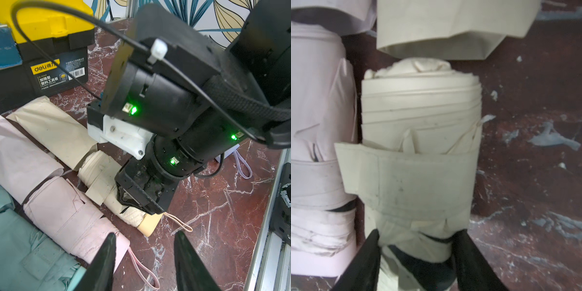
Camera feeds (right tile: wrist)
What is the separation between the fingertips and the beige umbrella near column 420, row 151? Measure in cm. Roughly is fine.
~5cm
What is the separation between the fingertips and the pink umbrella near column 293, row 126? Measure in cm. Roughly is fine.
~9cm
